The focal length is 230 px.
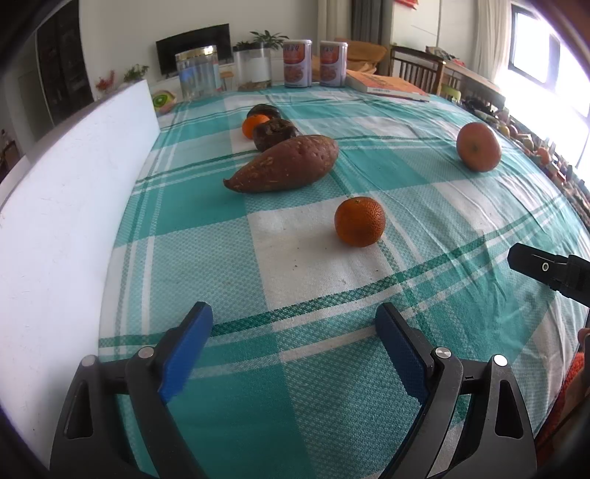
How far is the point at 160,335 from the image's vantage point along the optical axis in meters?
0.106

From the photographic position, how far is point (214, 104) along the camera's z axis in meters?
0.363

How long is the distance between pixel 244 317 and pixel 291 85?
1.641 ft

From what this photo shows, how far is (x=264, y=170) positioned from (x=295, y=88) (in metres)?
0.397

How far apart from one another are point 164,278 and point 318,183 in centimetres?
14.1

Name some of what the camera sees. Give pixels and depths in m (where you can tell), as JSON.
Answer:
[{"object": "sweet potato", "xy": [285, 164], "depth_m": 0.158}, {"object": "book", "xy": [387, 86], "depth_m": 0.412}, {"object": "large orange", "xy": [478, 147]}, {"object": "white box wall", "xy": [66, 206]}, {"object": "small tangerine", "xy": [359, 220], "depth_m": 0.129}, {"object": "dark brown fruit", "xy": [274, 133], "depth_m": 0.206}]

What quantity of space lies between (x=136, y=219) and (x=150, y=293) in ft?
0.270

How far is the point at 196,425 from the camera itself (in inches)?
3.01

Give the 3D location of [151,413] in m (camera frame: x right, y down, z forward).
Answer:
(-0.039, 0.047, 0.040)

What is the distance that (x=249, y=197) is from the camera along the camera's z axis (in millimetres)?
176

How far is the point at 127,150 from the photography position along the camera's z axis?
0.182 meters

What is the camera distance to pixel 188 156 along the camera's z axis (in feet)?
0.753

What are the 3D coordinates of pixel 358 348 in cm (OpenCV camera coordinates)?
(3.3, 5.2, 10.3)

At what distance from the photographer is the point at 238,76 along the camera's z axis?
40.6 centimetres

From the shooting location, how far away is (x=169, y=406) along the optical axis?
81 millimetres

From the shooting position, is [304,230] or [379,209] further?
[304,230]

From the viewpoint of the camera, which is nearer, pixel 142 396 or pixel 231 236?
pixel 142 396

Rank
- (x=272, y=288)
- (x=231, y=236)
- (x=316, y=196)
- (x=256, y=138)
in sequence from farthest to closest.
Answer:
(x=256, y=138)
(x=316, y=196)
(x=231, y=236)
(x=272, y=288)
